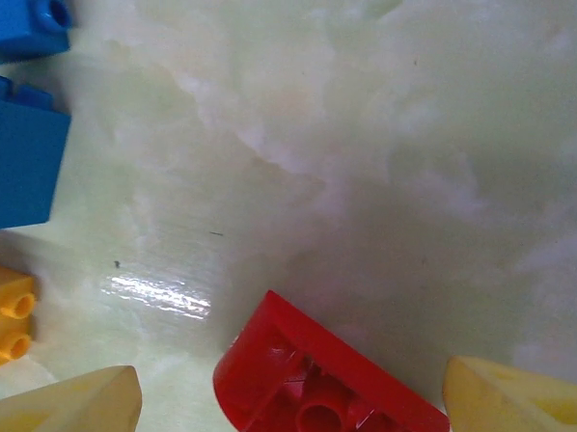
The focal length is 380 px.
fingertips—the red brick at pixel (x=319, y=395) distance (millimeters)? 10 millimeters
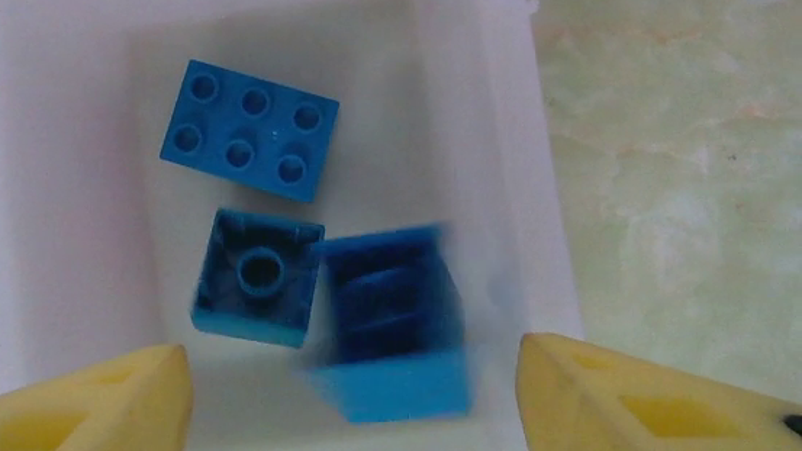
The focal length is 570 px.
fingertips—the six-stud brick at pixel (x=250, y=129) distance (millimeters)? 92 millimeters
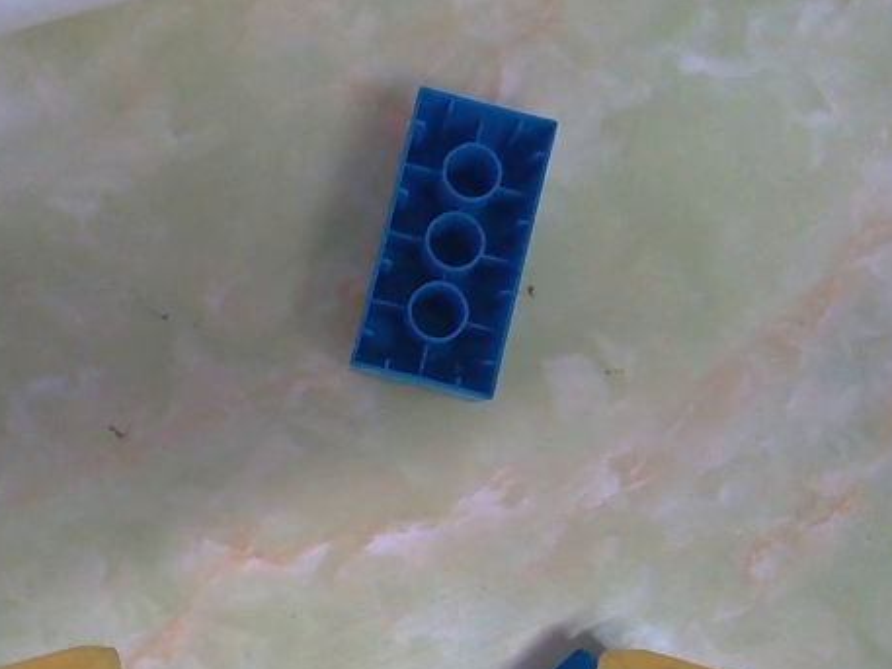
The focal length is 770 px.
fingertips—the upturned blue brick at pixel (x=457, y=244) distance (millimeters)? 104 millimeters
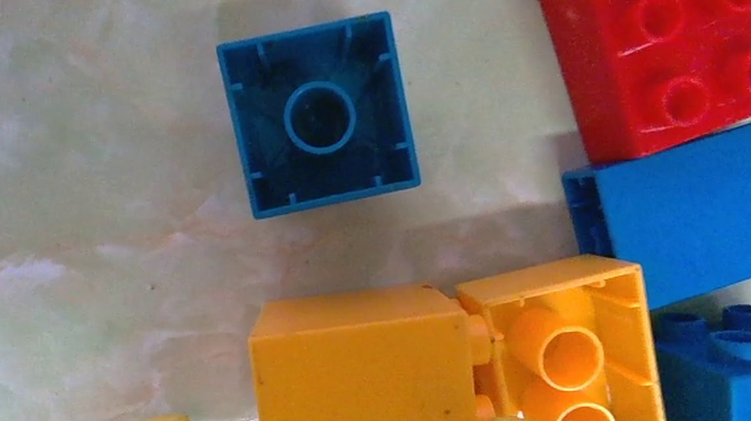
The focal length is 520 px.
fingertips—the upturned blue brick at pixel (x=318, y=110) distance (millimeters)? 59 millimeters
